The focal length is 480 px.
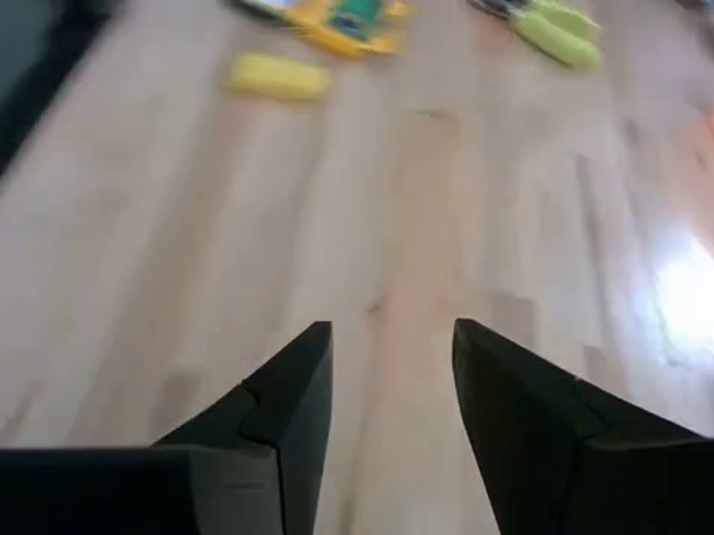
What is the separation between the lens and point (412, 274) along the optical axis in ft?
0.862

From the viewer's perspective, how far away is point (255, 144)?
0.272 m

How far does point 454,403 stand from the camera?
23.5 centimetres

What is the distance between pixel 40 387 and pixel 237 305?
83 mm

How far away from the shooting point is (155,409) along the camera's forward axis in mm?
195

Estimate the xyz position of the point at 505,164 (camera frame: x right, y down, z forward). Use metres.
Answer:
(0.100, -0.070, 0.326)

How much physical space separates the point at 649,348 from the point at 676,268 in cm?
7.5

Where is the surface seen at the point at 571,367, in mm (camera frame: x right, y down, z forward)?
(117, 55, 264)

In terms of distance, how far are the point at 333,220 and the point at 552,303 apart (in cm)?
13.5

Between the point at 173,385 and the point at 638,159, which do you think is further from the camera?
the point at 638,159

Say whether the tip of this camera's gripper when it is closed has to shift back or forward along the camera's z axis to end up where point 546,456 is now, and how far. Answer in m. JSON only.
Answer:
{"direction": "back", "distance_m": 0.038}

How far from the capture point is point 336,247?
256 millimetres

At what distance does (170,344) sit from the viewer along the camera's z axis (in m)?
0.209

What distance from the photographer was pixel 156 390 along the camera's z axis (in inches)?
7.82

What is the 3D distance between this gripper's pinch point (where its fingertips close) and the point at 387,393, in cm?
12.5

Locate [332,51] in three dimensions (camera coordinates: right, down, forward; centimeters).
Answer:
(-1.7, -14.7, 32.7)

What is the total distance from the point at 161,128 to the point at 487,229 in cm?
19.4

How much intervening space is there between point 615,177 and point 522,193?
90mm

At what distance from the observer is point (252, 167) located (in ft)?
0.866

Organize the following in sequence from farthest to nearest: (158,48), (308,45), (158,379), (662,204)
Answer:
(662,204) > (308,45) > (158,48) > (158,379)

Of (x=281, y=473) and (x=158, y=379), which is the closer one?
(x=281, y=473)

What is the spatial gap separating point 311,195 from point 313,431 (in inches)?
7.82

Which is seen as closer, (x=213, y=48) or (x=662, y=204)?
(x=213, y=48)

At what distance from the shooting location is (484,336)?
0.325ft

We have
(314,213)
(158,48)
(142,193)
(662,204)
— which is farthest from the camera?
(662,204)

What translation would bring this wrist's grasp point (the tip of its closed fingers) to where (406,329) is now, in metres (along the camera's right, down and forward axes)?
(0.015, 0.014, 0.137)

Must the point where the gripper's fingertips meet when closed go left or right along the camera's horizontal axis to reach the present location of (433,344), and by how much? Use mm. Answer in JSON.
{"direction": "right", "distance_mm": 28}
